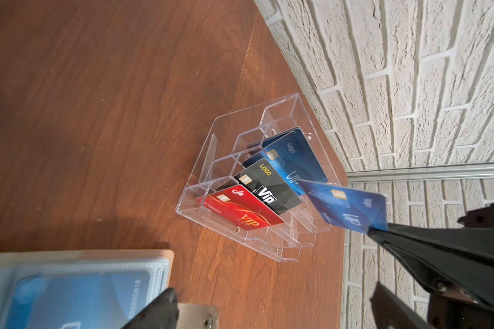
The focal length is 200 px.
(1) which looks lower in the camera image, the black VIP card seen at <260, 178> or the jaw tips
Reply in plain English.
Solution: In the camera image, the jaw tips appear lower than the black VIP card seen at <260, 178>.
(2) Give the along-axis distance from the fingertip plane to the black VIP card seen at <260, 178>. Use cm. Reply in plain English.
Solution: The axial distance from the jaws to the black VIP card seen at <260, 178> is 10.3cm.
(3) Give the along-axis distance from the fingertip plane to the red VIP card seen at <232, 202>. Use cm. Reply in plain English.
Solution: The axial distance from the jaws to the red VIP card seen at <232, 202> is 9.9cm.
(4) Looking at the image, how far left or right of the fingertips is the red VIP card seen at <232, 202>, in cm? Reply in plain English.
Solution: The lateral shift required before the jaws line up with the red VIP card seen at <232, 202> is 4.2cm left.
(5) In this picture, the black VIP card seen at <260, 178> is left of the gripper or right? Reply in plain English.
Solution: The lateral correction needed for the black VIP card seen at <260, 178> is to the left.
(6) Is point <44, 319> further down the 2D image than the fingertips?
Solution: Yes.
